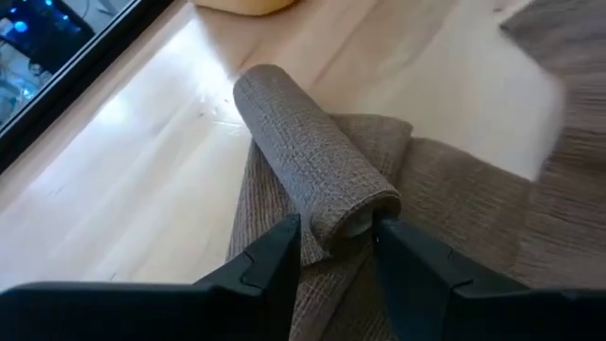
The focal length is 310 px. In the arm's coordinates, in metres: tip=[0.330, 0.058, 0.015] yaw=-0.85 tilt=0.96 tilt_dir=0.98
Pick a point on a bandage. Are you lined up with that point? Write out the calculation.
Bandage: at (312, 155)
Where the gripper would land if lowered straight down: (333, 226)
Error right in the picture ≈ -0.005 m
Error up in the picture ≈ 0.028 m
Picture right, in the arm's axes = (cos(yaw), sin(yaw)) = (cos(-0.85), sin(-0.85)) = (0.660, -0.751)
Picture up, in the arm's axes = (-sin(yaw), cos(yaw)) = (0.751, 0.660)
Move = error right × picture right + error up × picture up = -0.005 × (0.660, -0.751) + 0.028 × (0.751, 0.660) = (0.018, 0.022) m
Target = tip + move = (0.330, 0.058) + (0.018, 0.022) = (0.348, 0.080) m
Distance to move = √(0.018² + 0.022²) = 0.028 m
Lined up (within 0.02 m)? 0.028 ≥ 0.02, so no
